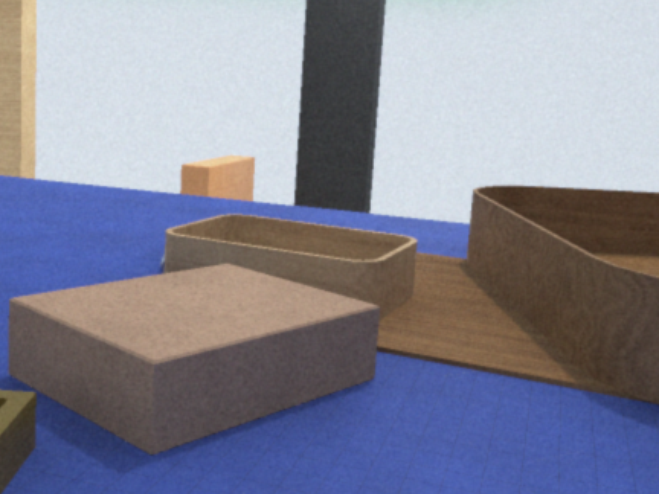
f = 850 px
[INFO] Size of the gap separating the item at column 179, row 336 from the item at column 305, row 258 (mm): 30
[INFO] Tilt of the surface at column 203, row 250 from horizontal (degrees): 90
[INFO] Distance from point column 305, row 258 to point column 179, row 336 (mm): 134
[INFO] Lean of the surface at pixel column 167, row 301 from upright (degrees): 90
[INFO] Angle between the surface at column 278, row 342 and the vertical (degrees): 1
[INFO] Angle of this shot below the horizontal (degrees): 11
